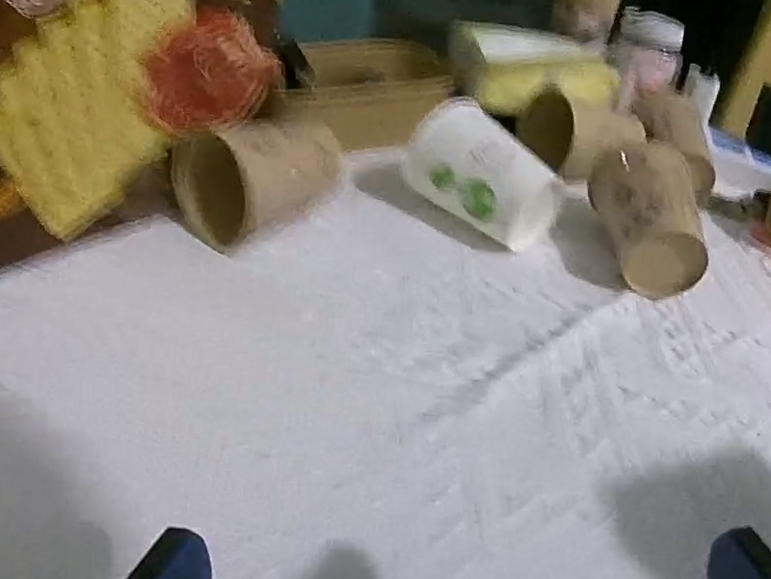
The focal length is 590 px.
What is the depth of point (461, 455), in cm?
25.1
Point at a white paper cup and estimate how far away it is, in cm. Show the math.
Location: (461, 162)
Edge pixels: (417, 129), (554, 217)
Span in the image = √((554 − 417)² + (217 − 129)²) = 163 px
Real span ≈ 10.1 cm
Depth = focal length × real span / span in the image = 590 × 10.1 / 163 = 36.6 cm
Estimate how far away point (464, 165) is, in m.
0.339
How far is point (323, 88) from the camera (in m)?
0.449
